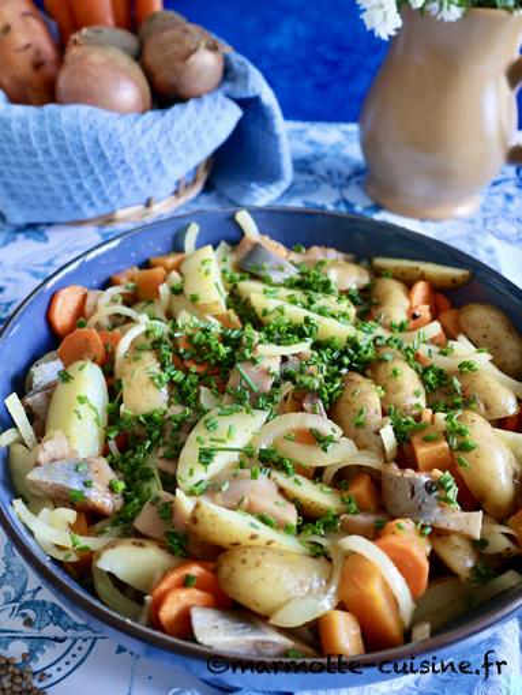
**Question:** please estimate depth for the brown onion near (102, 81)
I need it in mm.
**Answer:** ~836 mm.

**Question:** how far away is the sliced onion near (55, 532) from the camera in this shot
I need it in mm.
**Answer:** ~589 mm.

**Question:** Depth estimate for point (476, 27), please. I need it in mm.
**Answer:** ~801 mm.

**Question:** i need the depth for point (38, 209)
I need it in mm.
**Answer:** ~867 mm.

**Question:** What is the distance between the camera and the sliced carrot near (371, 603) in mm?
**Answer:** ~556 mm.

**Question:** depth from camera for the onion strip near (386, 571)
I need it in mm.
**Answer:** ~564 mm.

**Question:** Which is nearest the camera out of point (296, 590) and point (517, 323)?
**Answer:** Point (296, 590).

